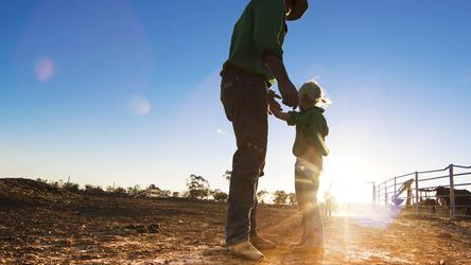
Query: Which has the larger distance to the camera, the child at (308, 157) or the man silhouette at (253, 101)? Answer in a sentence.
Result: The farther one is the child.
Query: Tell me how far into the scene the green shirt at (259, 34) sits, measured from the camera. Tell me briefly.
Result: Close to 2.15 m.
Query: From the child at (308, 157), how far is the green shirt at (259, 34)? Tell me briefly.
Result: Around 1.03 m.
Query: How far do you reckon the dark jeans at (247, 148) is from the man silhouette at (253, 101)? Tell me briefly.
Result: Roughly 0.28 m in a straight line.
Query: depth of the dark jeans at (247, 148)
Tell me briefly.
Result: Somewhere near 2.25 m.
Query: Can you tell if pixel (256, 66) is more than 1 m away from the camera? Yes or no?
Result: yes
